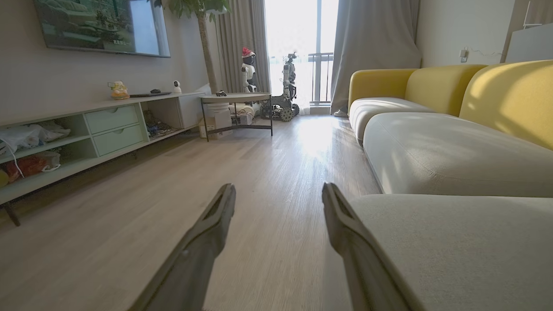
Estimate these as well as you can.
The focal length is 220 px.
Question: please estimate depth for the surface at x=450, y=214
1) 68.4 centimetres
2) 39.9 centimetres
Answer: 2

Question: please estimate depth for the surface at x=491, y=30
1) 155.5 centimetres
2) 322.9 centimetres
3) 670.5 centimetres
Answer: 1

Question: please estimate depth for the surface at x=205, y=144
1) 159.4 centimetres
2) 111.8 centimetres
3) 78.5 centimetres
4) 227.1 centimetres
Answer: 4

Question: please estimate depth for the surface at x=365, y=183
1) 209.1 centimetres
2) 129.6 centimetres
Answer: 2

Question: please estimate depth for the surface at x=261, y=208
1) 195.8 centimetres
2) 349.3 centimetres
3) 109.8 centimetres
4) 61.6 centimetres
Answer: 3

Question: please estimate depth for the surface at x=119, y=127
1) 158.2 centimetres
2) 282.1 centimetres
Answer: 1

